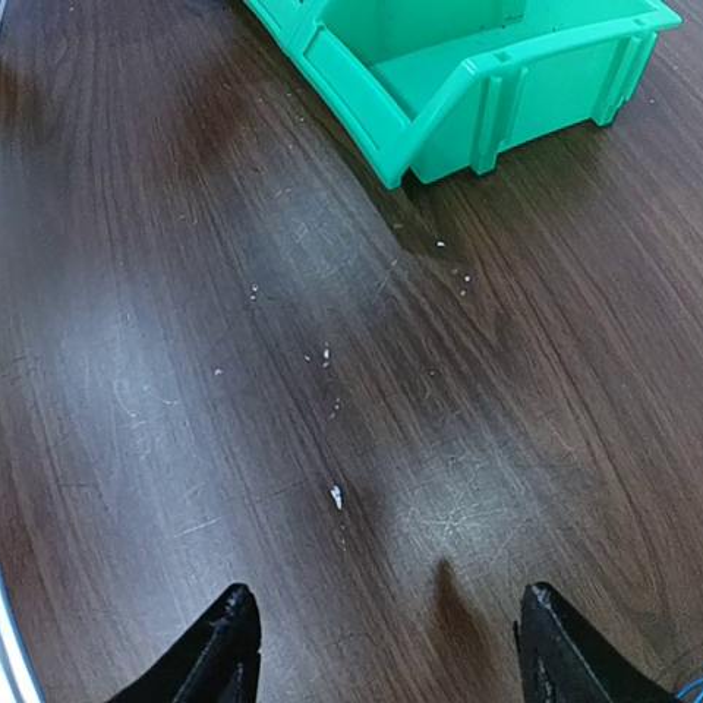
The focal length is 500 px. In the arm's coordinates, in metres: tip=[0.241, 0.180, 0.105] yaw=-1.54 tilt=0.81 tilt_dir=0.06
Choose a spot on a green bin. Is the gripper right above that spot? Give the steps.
Green bin: pixel (554, 72)
Going straight down, the gripper lands at: (394, 581)
Gap right in the picture ≈ 0.079 m
Gap up in the picture ≈ 0.206 m
Picture right, in the arm's axes = (cos(yaw), sin(yaw)) = (cos(-1.54), sin(-1.54)) = (0.031, -1.000)
Picture up, in the arm's axes = (-sin(yaw), cos(yaw)) = (1.000, 0.031)
Move = gap right × picture right + gap up × picture up = 0.079 × (0.031, -1.000) + 0.206 × (1.000, 0.031) = (0.208, -0.073) m
New position = tip + move = (0.241, 0.180) + (0.208, -0.073) = (0.449, 0.107) m
Distance to move = √(0.208² + (-0.073)²) = 0.220 m
Lined up (within 0.02 m)? 0.220 ≥ 0.02, so no
